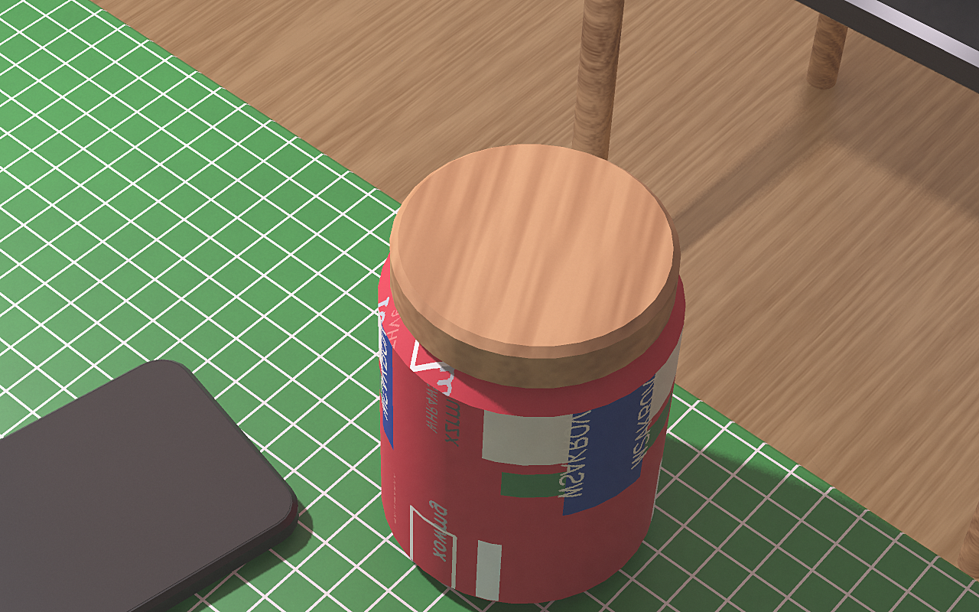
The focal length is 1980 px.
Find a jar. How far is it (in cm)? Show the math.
Location: (526, 370)
Edges: (379, 374), (675, 374)
Span in pixels = 675 - 379 = 296 px
Real span ≈ 7.4 cm
Distance = focal length · real span / span in pixels = 1980 · 7.4 / 296 = 49.5 cm
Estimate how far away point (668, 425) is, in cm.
57.6
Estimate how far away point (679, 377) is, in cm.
159.8
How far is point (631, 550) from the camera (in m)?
0.54
